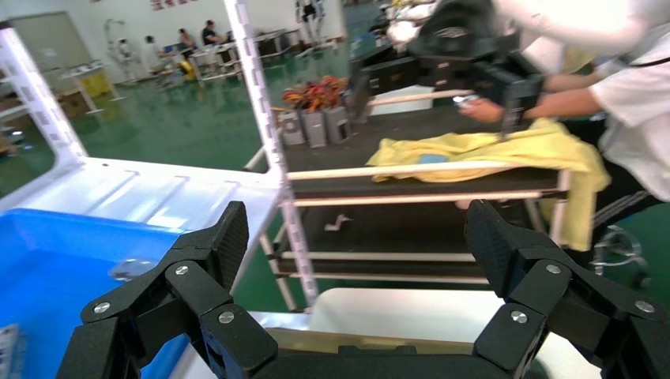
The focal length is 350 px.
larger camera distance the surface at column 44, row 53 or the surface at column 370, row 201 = the surface at column 44, row 53
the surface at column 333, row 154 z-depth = 1.49 m
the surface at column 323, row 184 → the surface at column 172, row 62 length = 6.14 m
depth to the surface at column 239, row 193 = 0.66 m
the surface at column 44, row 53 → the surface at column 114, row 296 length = 7.39 m
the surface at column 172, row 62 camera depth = 6.16 m
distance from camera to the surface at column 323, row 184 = 1.28 m
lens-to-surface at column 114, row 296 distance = 0.10 m
